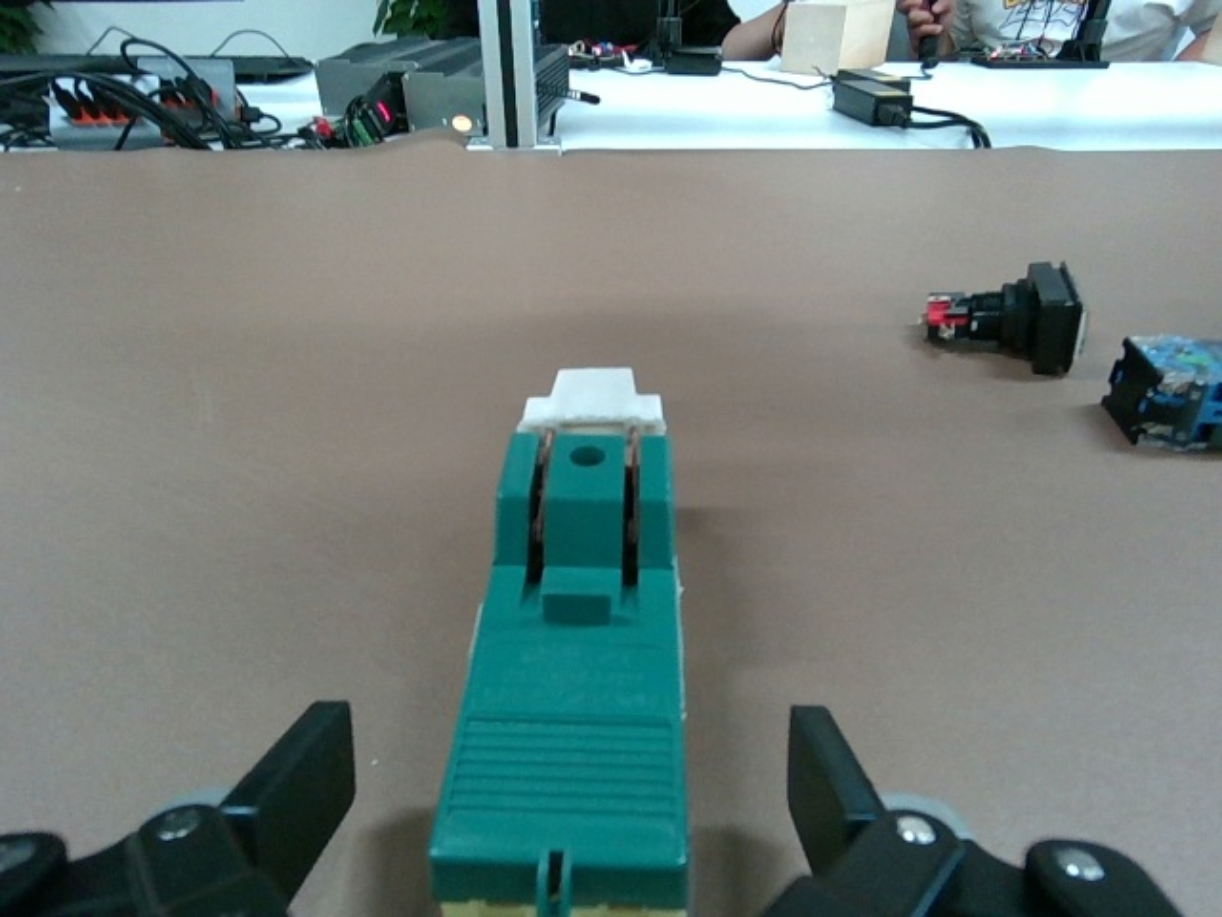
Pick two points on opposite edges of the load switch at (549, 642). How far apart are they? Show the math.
True size ≈ 4.4 cm
Opposite edges: (472, 642), (682, 642)
Size in the image = 682 - 472 = 210 px
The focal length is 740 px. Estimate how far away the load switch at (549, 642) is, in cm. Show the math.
Distance from the camera = focal length × true size / size in the image = 740 × 4.4 / 210 = 15.5 cm
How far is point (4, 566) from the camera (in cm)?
21.7
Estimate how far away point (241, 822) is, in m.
0.114
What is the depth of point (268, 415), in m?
0.288
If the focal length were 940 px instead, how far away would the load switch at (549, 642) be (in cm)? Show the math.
Distance from the camera = focal length × true size / size in the image = 940 × 4.4 / 210 = 19.7 cm
